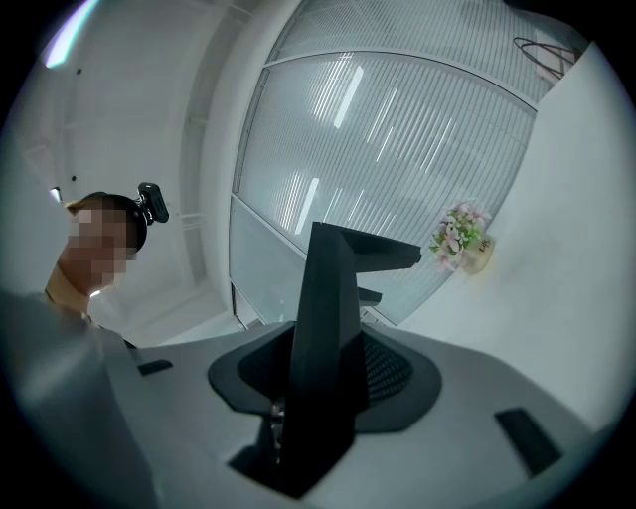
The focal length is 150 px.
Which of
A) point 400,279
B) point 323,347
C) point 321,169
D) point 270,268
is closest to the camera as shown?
point 323,347

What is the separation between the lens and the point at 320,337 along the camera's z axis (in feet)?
0.288

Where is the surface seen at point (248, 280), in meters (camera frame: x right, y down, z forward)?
(-0.694, 0.289, 1.360)

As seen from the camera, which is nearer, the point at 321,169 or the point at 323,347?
the point at 323,347

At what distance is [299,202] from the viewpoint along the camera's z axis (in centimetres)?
78.5

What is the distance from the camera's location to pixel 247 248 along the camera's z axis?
47.96 inches

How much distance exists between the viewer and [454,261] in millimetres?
293

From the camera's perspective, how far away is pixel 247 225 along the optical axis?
1.133 metres

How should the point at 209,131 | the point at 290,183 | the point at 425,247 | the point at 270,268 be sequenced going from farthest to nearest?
the point at 209,131, the point at 270,268, the point at 290,183, the point at 425,247

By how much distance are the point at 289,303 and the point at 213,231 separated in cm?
139.7

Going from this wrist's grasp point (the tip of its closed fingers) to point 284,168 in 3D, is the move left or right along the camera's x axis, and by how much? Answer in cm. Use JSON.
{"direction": "left", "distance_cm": 20.0}

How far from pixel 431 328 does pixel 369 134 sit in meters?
0.723

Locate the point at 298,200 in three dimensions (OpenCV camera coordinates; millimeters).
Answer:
(-119, -275, 786)

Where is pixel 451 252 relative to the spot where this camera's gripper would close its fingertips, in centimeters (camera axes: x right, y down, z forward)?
(32.9, -5.1, 19.5)

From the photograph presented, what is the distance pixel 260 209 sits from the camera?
0.992m

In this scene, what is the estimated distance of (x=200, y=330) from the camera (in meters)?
1.787

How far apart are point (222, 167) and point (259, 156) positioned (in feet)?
1.966

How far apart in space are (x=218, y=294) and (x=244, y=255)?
168.7 cm

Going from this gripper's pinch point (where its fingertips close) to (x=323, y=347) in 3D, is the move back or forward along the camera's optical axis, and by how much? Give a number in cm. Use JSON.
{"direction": "back", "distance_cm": 2.3}

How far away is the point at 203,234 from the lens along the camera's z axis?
195.9 cm

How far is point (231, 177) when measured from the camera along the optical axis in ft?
3.564

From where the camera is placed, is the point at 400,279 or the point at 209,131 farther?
the point at 209,131

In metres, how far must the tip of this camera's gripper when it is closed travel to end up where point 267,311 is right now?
1.382

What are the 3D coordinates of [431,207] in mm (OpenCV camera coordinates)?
(397, -156, 455)

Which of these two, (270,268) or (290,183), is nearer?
(290,183)

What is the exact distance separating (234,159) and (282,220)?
2.414ft

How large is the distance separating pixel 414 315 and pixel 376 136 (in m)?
0.731
